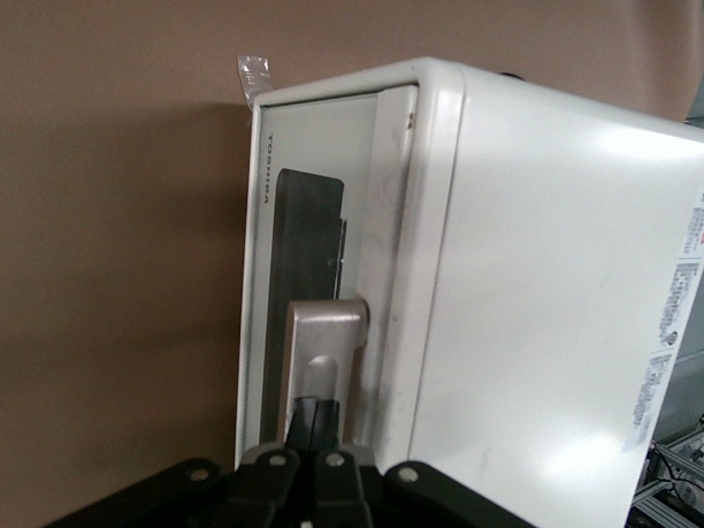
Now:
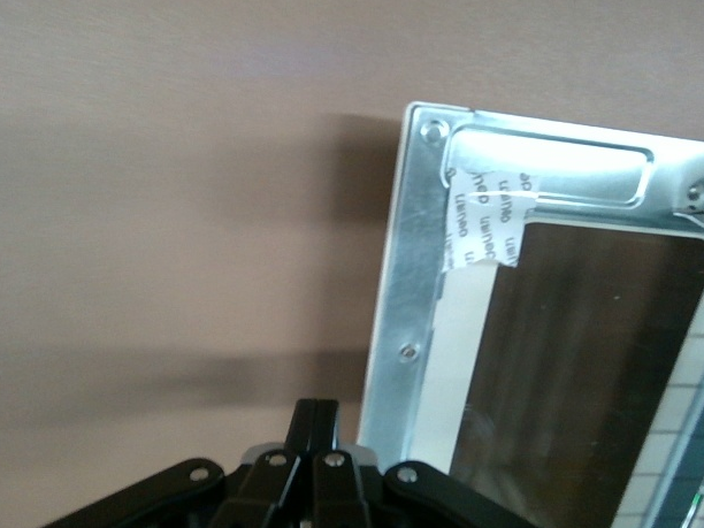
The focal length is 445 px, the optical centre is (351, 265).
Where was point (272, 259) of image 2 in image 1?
out of view
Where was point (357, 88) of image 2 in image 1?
out of view
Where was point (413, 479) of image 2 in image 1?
on the gripper
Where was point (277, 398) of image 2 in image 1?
out of view
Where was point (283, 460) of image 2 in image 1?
on the gripper
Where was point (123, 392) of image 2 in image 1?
out of view
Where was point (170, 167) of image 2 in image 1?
out of view
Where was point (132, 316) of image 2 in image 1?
out of view
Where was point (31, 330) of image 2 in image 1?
out of view
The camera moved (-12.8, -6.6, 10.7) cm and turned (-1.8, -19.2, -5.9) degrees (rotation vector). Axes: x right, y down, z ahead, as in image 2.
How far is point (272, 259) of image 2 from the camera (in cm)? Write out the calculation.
Match in image 1: out of view, so can't triangulate
Estimated depth ≈ 17.8 cm
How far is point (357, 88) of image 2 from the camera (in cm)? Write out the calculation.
Match in image 1: out of view, so can't triangulate
Estimated depth ≈ 16.4 cm
